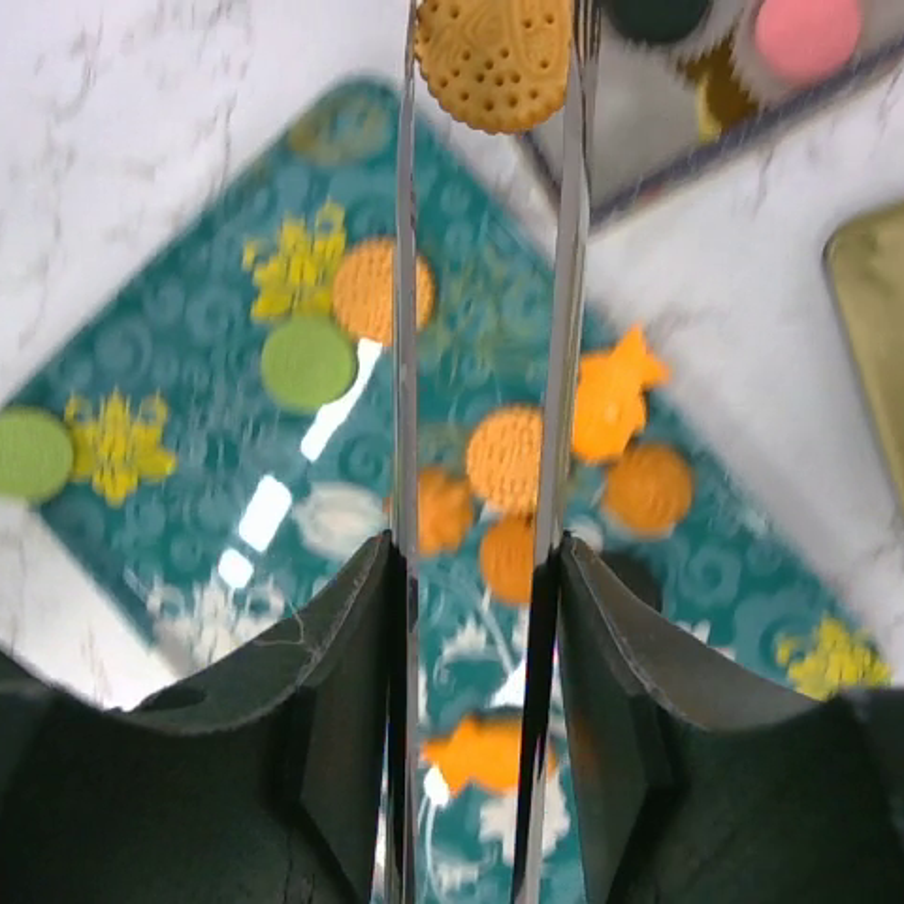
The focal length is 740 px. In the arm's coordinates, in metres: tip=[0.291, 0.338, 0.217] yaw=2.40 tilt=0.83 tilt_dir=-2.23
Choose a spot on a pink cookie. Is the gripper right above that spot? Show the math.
Pink cookie: pixel (808, 29)
Spot straight below the gripper: (515, 485)
Gap right in the image ~ 0.126 m
Gap up in the image ~ 0.195 m
Image right, in the arm's axes = (cos(yaw), sin(yaw)) = (cos(2.40), sin(2.40)) = (-0.737, 0.675)
Image up, in the arm's axes = (-sin(yaw), cos(yaw)) = (-0.675, -0.737)
Move = gap right * image right + gap up * image up = 0.126 * (-0.737, 0.675) + 0.195 * (-0.675, -0.737) = (-0.224, -0.059) m
New position = tip + move = (0.291, 0.338) + (-0.224, -0.059) = (0.067, 0.279) m
Length of the move = sqrt((-0.224)**2 + (-0.059)**2) = 0.232 m
Lined up (within 0.02 m)? 0.232 >= 0.02, so no
